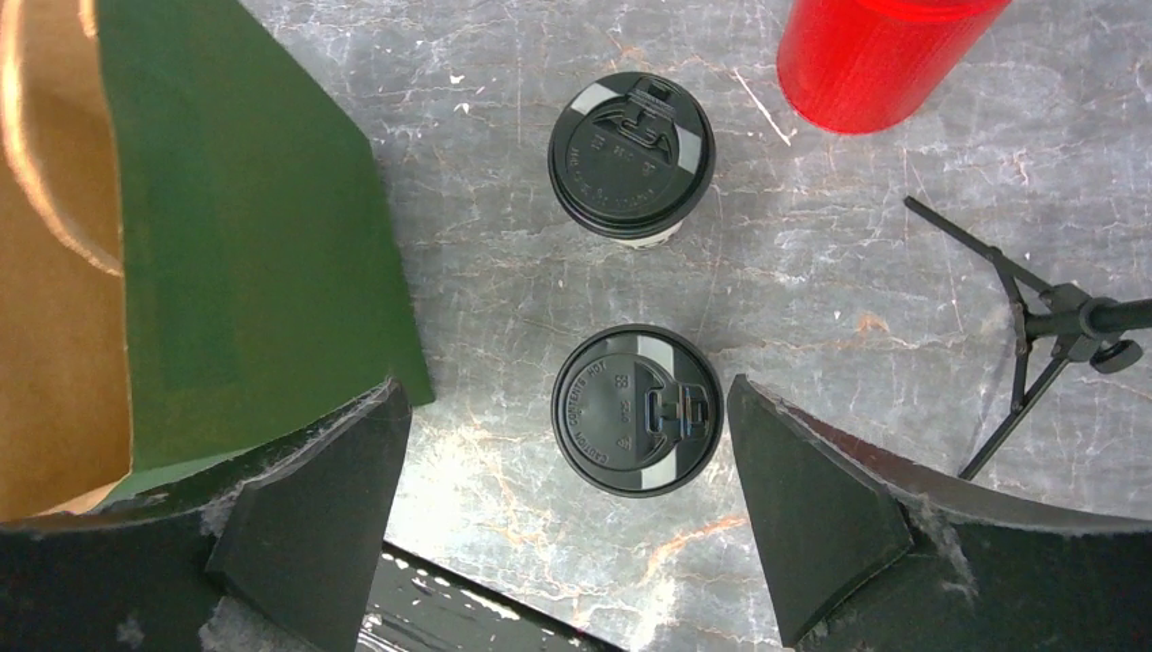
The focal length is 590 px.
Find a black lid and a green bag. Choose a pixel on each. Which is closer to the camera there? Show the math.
Black lid: at (637, 397), depth ≈ 29.6 cm
Green bag: at (201, 257), depth ≈ 20.9 cm
Compare the depths: 20.9 < 29.6
Closer: green bag
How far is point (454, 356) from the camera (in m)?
0.44
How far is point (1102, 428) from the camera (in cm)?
36.2
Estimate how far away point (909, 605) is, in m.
0.07
